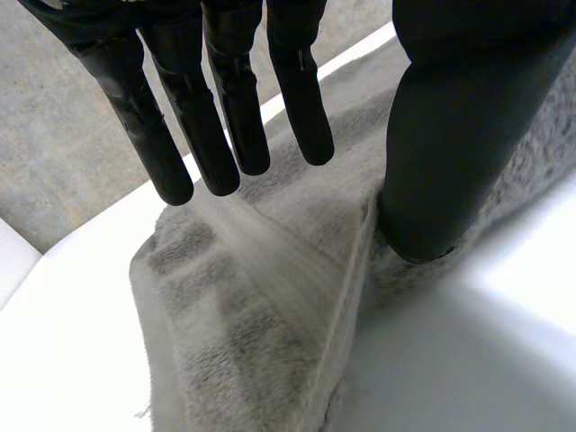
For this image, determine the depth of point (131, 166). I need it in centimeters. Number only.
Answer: 65.9
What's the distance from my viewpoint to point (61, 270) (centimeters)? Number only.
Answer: 51.0
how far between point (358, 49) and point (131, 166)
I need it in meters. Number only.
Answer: 0.485
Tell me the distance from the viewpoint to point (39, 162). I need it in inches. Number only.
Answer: 24.0
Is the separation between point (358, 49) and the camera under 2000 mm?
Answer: yes
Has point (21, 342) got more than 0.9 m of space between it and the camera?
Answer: no
